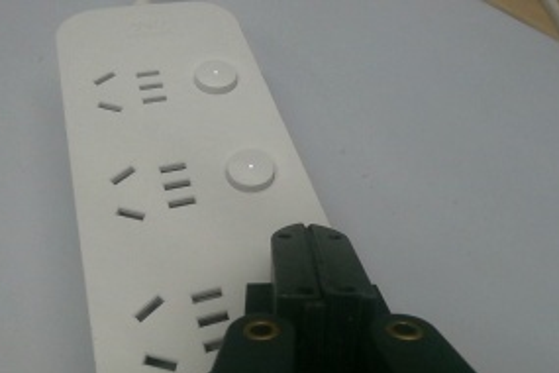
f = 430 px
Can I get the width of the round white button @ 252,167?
14 mm.
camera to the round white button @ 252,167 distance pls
128 mm.
